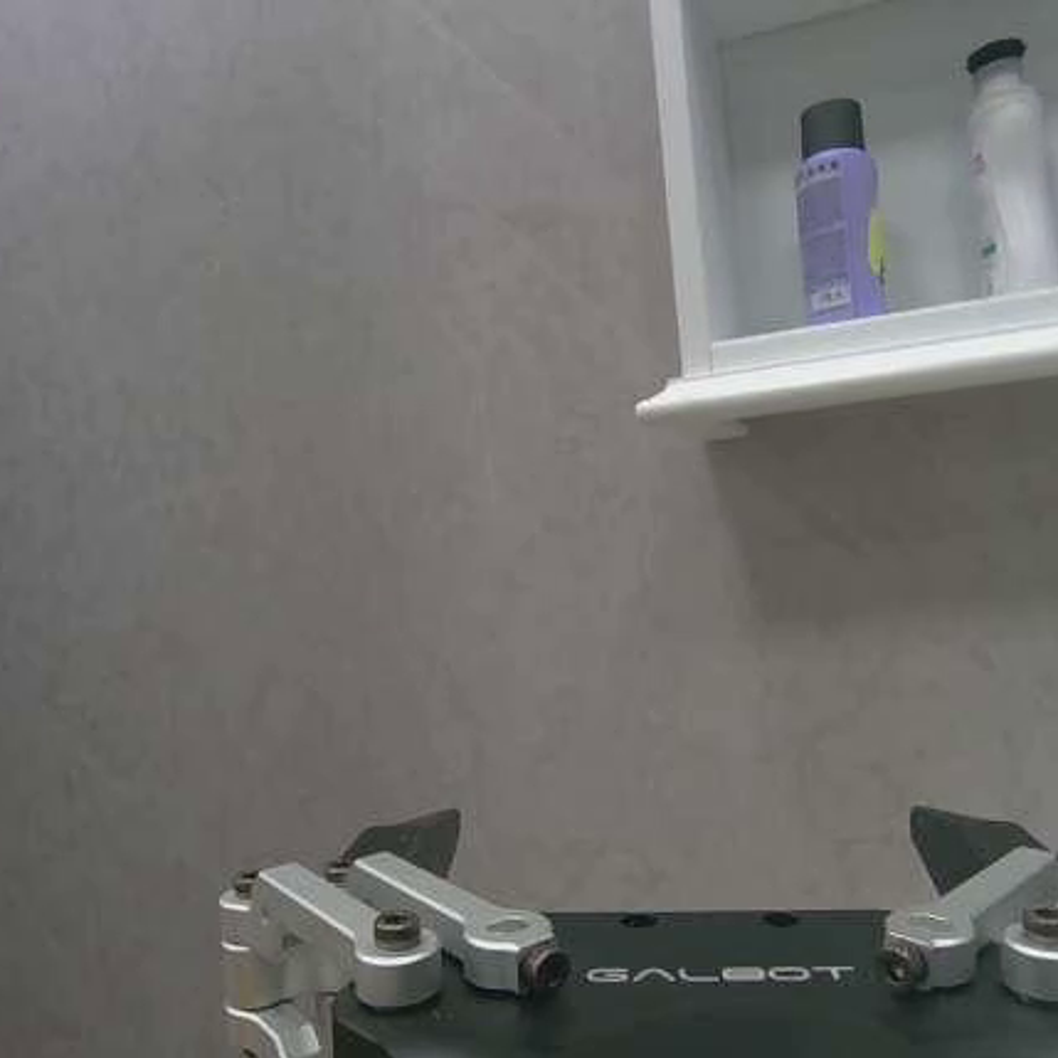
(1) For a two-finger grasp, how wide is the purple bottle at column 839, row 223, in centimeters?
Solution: 3.9
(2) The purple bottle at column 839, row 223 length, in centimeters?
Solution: 11.4
